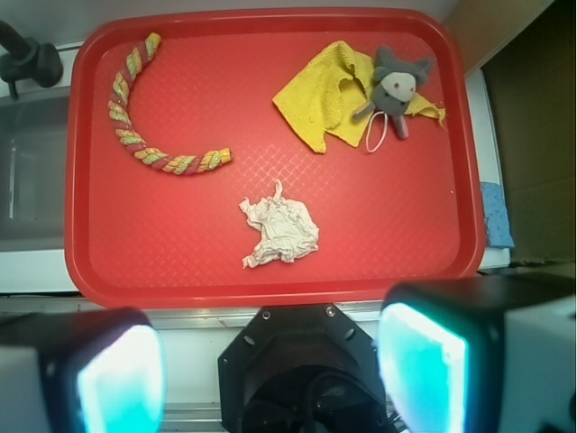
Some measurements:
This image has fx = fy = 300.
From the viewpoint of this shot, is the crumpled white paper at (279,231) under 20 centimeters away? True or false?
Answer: False
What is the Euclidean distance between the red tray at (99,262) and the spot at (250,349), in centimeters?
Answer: Around 17.2 centimeters
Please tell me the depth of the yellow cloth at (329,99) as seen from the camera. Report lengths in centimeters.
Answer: Around 29.1 centimeters
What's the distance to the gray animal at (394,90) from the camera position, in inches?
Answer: Around 10.7 inches
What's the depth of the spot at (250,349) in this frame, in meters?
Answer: Around 0.262 meters
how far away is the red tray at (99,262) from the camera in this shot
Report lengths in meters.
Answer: Around 0.291 meters
